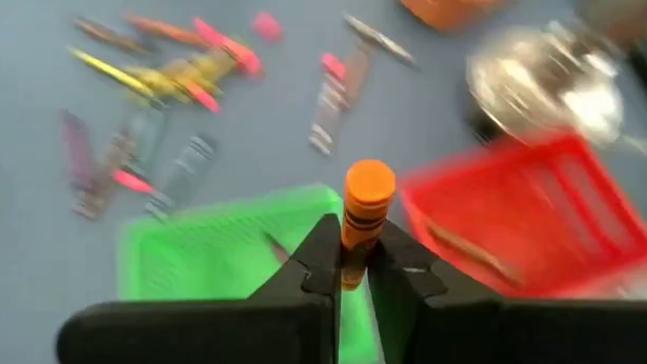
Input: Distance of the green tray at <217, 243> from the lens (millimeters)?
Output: 276 millimeters
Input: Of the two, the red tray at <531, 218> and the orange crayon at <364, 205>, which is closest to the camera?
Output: the orange crayon
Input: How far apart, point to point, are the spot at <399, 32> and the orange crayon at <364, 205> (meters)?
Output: 0.357 meters
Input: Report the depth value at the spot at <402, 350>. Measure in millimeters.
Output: 73 millimeters
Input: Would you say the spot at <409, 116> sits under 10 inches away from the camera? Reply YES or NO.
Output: NO
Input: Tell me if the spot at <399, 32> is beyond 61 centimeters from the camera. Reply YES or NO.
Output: NO
